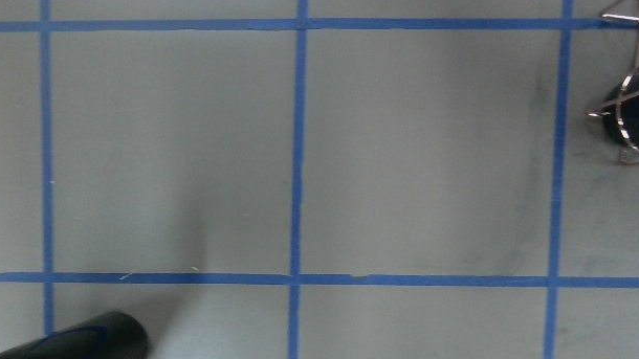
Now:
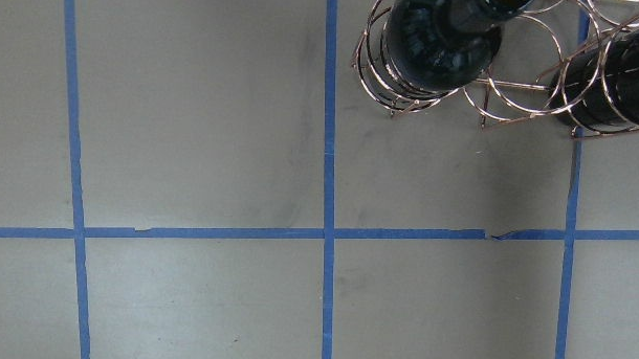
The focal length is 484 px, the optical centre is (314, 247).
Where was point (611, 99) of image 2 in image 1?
out of view
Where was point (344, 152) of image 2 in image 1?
[571, 198]
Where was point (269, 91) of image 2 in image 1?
[497, 137]
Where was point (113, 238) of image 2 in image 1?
[329, 284]
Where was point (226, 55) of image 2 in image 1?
[454, 102]
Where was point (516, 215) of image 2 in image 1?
out of view
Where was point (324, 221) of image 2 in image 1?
[548, 269]
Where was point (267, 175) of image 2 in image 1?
[490, 222]
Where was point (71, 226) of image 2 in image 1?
[288, 273]
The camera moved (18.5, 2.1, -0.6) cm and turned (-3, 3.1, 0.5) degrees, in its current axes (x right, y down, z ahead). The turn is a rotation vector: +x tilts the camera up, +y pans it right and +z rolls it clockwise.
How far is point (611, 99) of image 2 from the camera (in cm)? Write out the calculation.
In image 1: out of view, so can't triangulate
Estimated depth ≈ 35.2 cm
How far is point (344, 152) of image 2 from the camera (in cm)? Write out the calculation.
In image 1: (571, 198)
Lens distortion: small
Corrected for the turn = (571, 198) rotated by (3, -3.1, -0.5) degrees = (539, 172)
Disparity in x = 539 − 344 = 195 px
Pixels from centre = 539 − 314 = 225 px
Depth = (focal length × move right − pixels from centre × move ahead) ÷ disparity = (484 × 18.5 − 225 × (-0.6)) ÷ 195 = (8954 − (-135)) ÷ 195 = 9089 ÷ 195 = 46.6 cm
